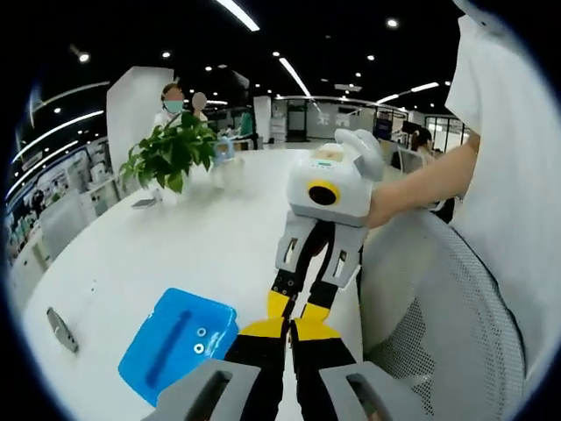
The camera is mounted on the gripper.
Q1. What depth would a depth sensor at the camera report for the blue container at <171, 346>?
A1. 0.19 m

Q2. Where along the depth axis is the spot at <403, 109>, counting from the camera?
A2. 4.28 m

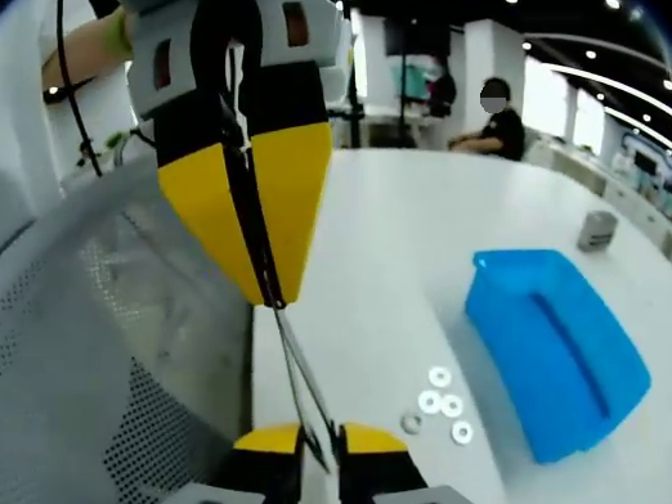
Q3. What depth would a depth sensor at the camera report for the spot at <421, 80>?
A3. 1.45 m

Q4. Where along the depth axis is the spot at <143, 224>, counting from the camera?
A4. 0.17 m

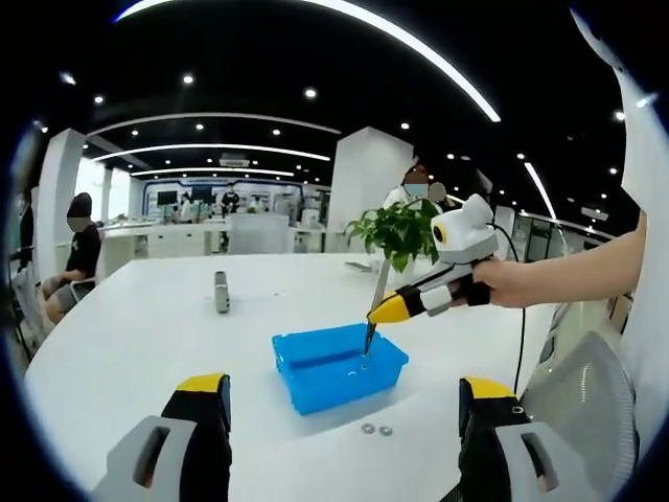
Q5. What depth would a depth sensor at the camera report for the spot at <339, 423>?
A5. 0.22 m

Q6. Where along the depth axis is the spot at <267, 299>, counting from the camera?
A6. 0.56 m

